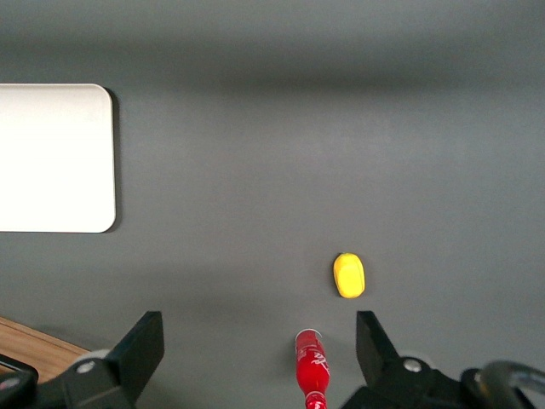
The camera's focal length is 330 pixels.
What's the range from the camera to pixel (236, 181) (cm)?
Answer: 59.6
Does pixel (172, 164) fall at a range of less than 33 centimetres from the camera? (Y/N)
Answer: N
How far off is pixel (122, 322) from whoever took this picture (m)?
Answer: 0.622
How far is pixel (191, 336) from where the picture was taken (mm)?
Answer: 622
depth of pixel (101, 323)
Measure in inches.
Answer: 24.5
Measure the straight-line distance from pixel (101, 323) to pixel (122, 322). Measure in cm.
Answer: 4.0
